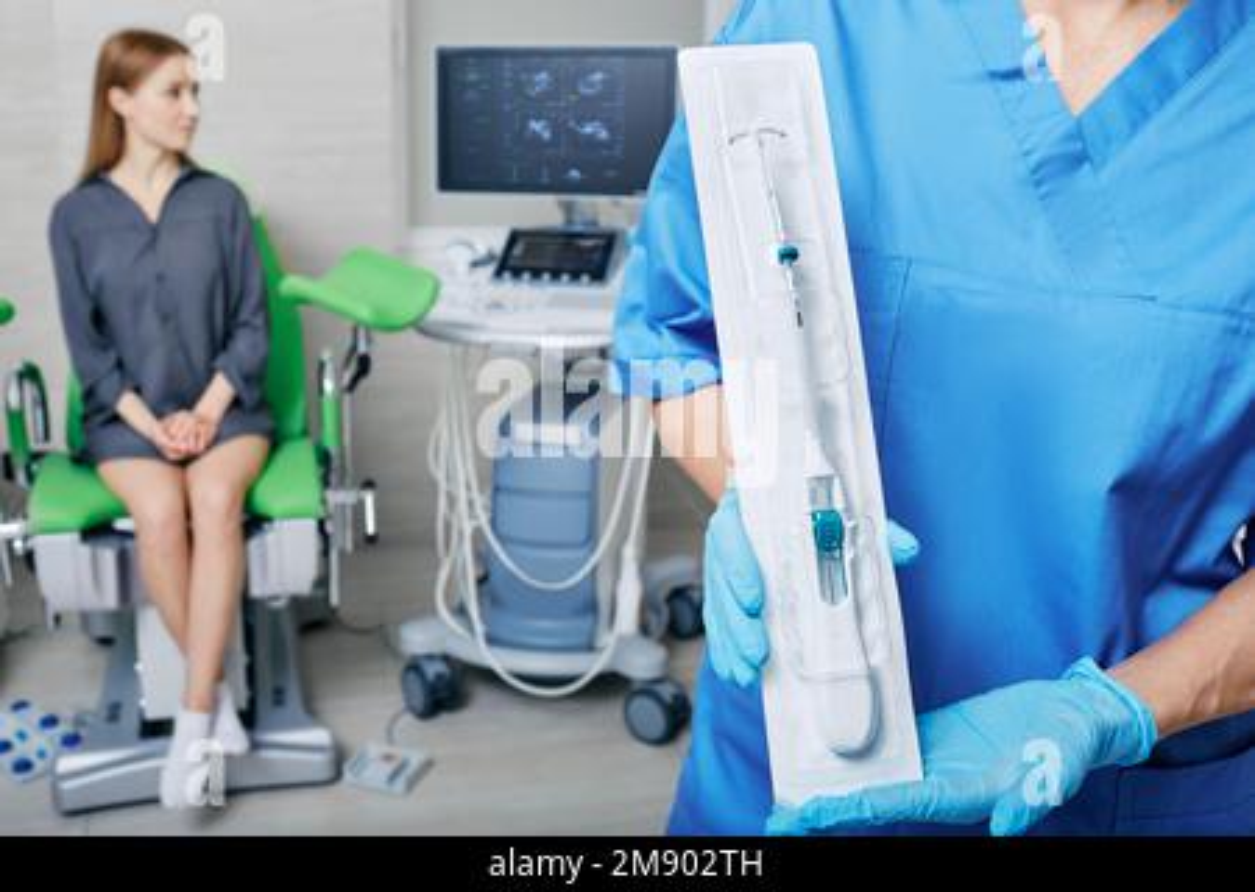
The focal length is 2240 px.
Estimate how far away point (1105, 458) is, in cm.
208.5
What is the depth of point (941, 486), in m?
2.141
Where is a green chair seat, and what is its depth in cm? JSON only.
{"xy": [101, 505], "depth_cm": 356.5}
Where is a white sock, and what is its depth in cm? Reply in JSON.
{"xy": [188, 762], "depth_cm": 354.3}
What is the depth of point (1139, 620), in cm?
214.1
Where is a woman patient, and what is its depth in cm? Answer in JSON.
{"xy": [168, 360], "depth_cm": 370.9}
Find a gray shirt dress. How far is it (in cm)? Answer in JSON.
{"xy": [160, 308], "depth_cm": 371.4}
